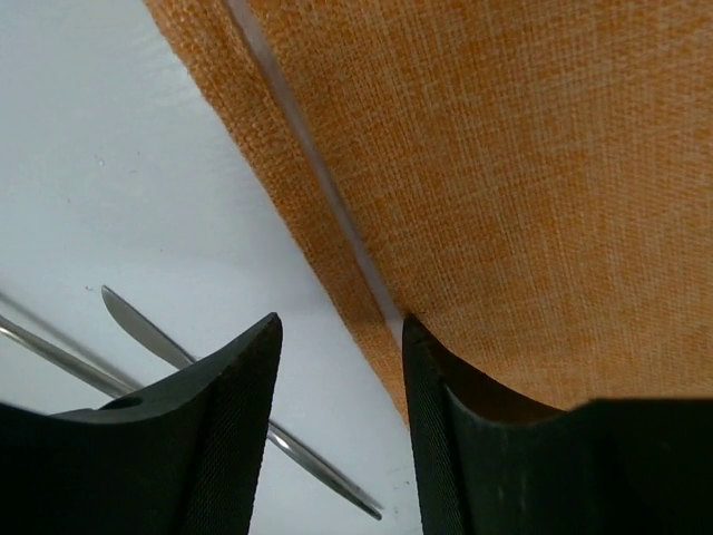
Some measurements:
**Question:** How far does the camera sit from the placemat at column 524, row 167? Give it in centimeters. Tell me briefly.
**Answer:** From the viewpoint of this photo, the placemat at column 524, row 167 is 12.2 centimeters away.

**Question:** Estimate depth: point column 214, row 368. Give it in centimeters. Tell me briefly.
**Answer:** Measured from the camera, point column 214, row 368 is 9.6 centimeters away.

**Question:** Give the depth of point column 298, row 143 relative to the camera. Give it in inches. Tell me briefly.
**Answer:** From the viewpoint of this photo, point column 298, row 143 is 5.0 inches away.

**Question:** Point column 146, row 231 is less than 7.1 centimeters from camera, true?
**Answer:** no

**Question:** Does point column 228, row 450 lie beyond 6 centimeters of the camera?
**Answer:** yes

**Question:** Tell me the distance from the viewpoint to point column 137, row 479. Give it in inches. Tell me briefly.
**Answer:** Point column 137, row 479 sits 2.2 inches from the camera.

